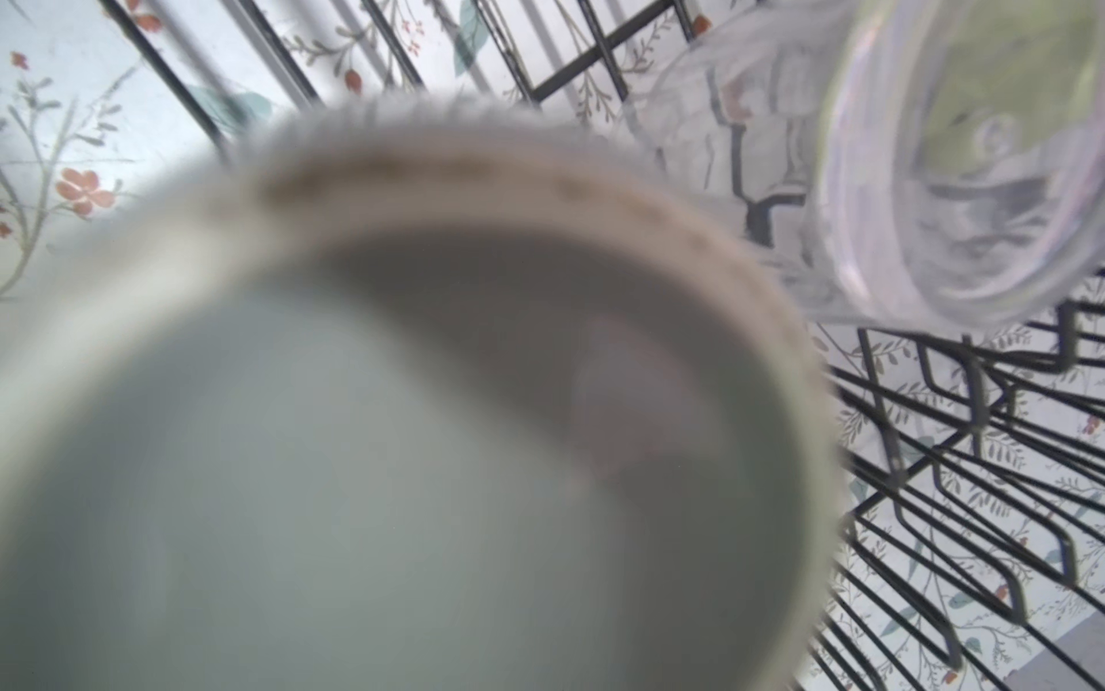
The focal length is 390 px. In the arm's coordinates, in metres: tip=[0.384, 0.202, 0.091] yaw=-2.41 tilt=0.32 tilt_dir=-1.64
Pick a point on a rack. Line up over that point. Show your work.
Rack: at (941, 485)
Where the gripper would land: (510, 420)
Gap right in the picture: about 0.263 m
Gap up in the picture: about -0.064 m
Picture right, in the arm's axes = (cos(yaw), sin(yaw)) = (cos(-2.41), sin(-2.41)) = (-0.744, -0.668)
Picture up, in the arm's axes = (-sin(yaw), cos(yaw)) = (0.668, -0.744)
Move = gap right * picture right + gap up * picture up = 0.263 * (-0.744, -0.668) + (-0.064) * (0.668, -0.744) = (-0.238, -0.128) m
Target = tip + move = (0.384, 0.202) + (-0.238, -0.128) = (0.146, 0.074) m
Distance to move = sqrt((-0.238)^2 + (-0.128)^2) = 0.270 m
Lined up already (within 0.02 m)? 0.270 >= 0.02, so no
